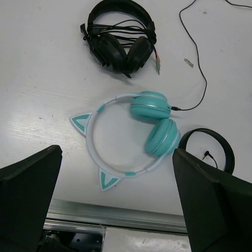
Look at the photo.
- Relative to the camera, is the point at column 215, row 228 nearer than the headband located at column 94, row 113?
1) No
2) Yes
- 2
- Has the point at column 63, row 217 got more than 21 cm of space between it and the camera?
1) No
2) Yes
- 2
